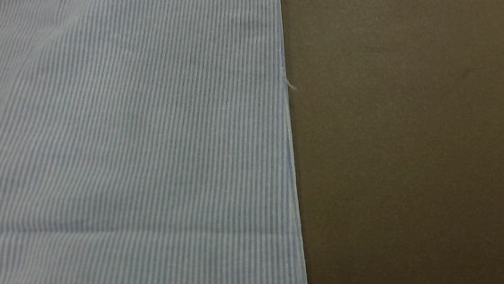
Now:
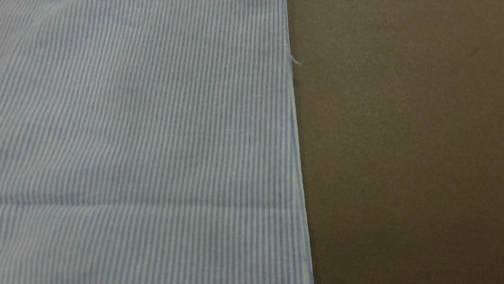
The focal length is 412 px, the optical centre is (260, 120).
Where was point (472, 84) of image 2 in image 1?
[464, 107]
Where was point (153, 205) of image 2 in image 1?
[155, 232]
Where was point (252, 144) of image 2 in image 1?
[249, 169]
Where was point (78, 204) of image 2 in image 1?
[83, 231]
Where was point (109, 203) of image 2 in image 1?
[112, 229]
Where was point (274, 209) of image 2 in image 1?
[271, 235]
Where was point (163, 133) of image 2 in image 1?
[163, 159]
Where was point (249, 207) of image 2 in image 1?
[247, 233]
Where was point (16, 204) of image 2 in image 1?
[22, 231]
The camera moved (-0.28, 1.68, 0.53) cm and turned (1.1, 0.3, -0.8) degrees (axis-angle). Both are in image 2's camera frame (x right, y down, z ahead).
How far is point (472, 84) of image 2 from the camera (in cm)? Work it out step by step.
In image 1: (464, 107)
Lens distortion: small
With the camera's turn undone = (464, 107) rotated by (-1.1, -0.3, 0.8) degrees = (461, 118)
Parallax in y = 118 - 84 = 34 px
Pixels from centre = 118 - 120 = -2 px
Depth = (focal length * move down - pixels from centre * move ahead) / parallax = (412 * 1.68 - (-2) * 0.53) / 34 = (692.16 - (-1.06)) / 34 = 693.22 / 34 = 20.4 cm
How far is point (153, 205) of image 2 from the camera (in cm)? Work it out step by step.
In image 1: (155, 232)
Lens distortion: small
With the camera's turn undone = (155, 232) rotated by (-1.1, -0.3, 0.8) degrees = (151, 239)
Parallax in y = 239 - 205 = 34 px
Pixels from centre = 239 - 120 = 119 px
Depth = (focal length * move down - pixels from centre * move ahead) / parallax = (412 * 1.68 - 119 * 0.53) / 34 = (692.16 - 63.07) / 34 = 629.09 / 34 = 18.5 cm
